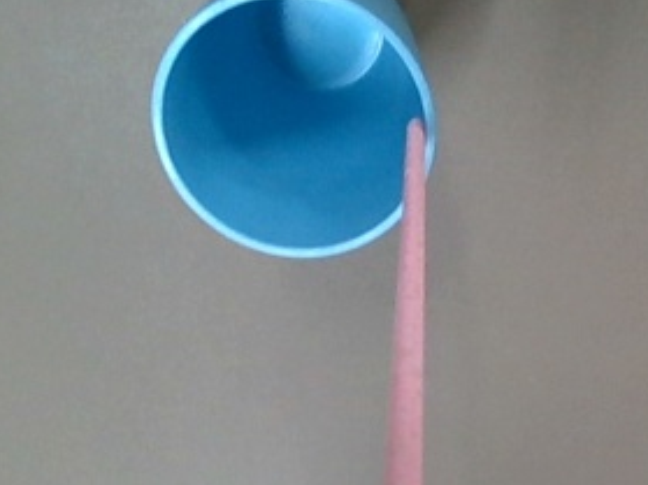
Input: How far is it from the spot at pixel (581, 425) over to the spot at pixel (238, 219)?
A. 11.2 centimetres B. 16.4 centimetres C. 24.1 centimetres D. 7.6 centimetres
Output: C. 24.1 centimetres
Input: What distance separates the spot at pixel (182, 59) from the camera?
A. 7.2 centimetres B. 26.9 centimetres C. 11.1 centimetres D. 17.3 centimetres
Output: B. 26.9 centimetres
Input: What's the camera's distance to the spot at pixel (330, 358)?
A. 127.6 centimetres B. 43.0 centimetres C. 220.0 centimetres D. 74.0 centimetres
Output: B. 43.0 centimetres
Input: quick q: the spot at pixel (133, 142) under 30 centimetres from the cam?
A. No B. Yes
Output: A. No
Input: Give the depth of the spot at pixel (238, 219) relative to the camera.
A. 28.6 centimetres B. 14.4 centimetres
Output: A. 28.6 centimetres
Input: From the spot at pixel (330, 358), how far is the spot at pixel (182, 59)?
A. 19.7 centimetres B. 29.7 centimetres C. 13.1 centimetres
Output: A. 19.7 centimetres
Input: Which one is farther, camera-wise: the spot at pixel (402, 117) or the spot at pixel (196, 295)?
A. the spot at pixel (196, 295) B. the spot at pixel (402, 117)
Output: A. the spot at pixel (196, 295)
